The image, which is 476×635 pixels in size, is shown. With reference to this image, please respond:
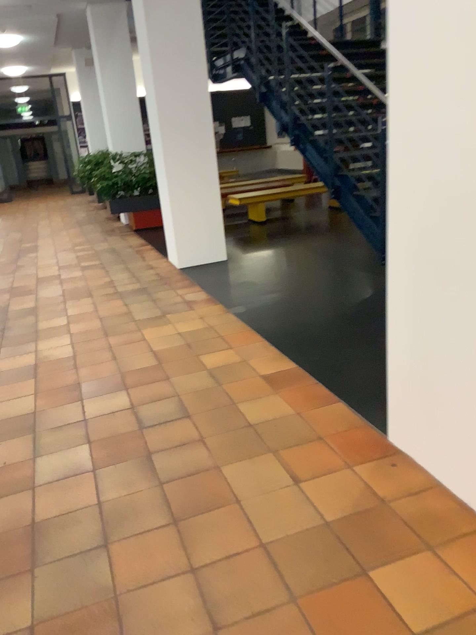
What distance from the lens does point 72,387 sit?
3.18 m

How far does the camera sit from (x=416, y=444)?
2096mm

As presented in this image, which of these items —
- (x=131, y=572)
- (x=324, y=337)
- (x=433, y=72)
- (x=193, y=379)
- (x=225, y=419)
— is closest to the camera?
(x=433, y=72)

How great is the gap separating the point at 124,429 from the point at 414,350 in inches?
57.9

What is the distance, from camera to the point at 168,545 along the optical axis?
1.85 m

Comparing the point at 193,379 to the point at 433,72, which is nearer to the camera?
the point at 433,72

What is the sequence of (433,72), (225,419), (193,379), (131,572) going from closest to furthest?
(433,72) → (131,572) → (225,419) → (193,379)

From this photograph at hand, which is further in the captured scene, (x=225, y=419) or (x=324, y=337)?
(x=324, y=337)

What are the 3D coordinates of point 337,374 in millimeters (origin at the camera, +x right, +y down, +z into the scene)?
(573, 366, 2996)

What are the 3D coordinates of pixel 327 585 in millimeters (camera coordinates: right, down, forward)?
(279, 849, 1621)

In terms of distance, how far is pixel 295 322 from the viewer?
3.87 meters

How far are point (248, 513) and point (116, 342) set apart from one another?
7.07 ft

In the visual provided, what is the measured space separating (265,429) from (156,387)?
84 cm

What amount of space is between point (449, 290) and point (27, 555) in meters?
1.75

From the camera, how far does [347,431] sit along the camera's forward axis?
96.0 inches

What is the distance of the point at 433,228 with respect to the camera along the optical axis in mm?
1773

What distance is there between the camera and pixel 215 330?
3.90 metres

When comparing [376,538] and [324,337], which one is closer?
[376,538]

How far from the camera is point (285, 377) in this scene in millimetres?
3043

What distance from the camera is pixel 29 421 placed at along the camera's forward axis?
2.82 metres

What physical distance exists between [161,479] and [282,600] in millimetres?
802

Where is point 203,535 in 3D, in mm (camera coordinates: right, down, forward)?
(-120, 805, 1875)

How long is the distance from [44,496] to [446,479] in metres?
1.62
